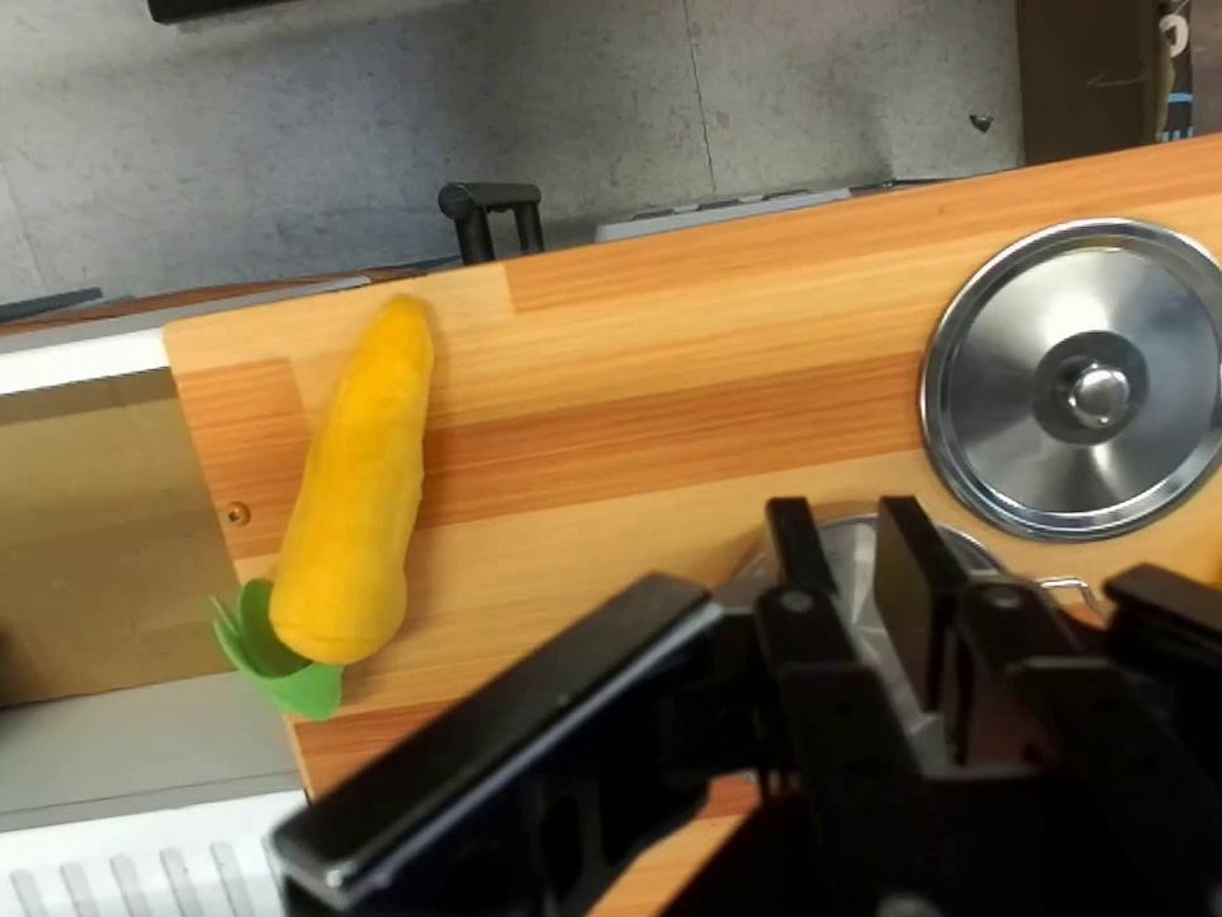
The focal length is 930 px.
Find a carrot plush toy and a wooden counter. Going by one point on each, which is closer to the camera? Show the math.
Carrot plush toy: at (357, 483), depth ≈ 25.9 cm
Wooden counter: at (676, 433), depth ≈ 28.9 cm
Comparison: 25.9 < 28.9
Closer: carrot plush toy
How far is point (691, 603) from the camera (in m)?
0.122
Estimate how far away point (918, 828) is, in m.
0.081
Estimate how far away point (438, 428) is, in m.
0.288
